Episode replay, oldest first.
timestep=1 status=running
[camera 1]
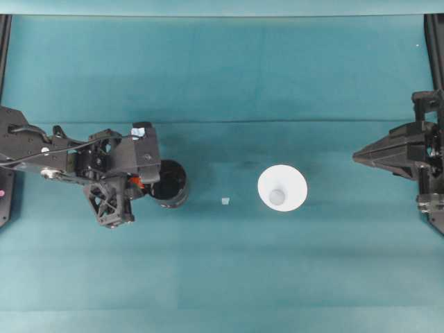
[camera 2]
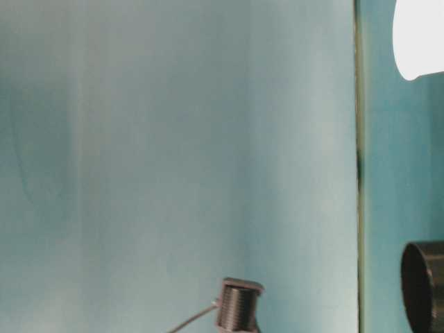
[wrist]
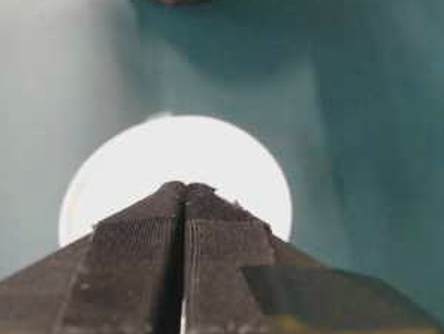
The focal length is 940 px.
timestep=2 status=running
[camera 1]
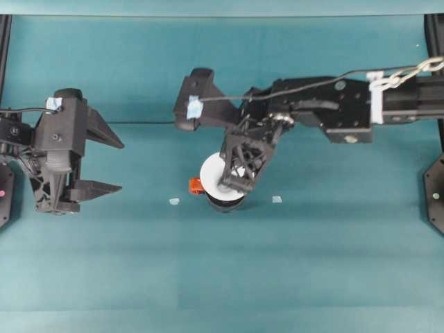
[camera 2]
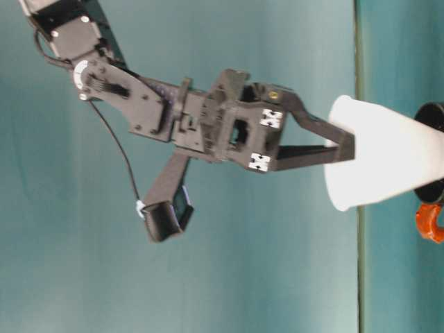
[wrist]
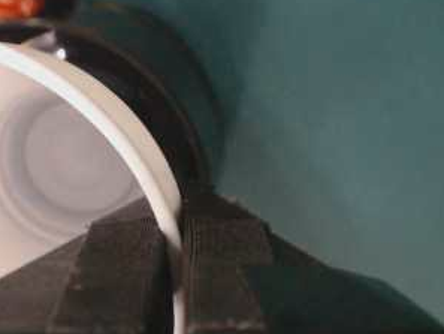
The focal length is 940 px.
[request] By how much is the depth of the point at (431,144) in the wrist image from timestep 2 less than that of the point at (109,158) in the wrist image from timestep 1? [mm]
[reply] 93
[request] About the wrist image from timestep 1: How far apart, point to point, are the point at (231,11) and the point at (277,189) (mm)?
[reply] 166
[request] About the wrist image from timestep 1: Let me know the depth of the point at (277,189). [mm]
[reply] 318
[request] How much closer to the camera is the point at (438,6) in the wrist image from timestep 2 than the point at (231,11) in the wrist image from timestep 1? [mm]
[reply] 219
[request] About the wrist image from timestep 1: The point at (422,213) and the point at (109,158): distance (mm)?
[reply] 134
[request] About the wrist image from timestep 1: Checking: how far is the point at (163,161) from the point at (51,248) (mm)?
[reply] 75
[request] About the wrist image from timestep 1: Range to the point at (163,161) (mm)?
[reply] 348
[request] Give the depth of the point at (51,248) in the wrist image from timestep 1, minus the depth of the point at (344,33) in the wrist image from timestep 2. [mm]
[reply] 147
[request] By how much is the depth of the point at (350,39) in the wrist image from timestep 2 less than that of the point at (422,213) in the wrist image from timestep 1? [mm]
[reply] 143
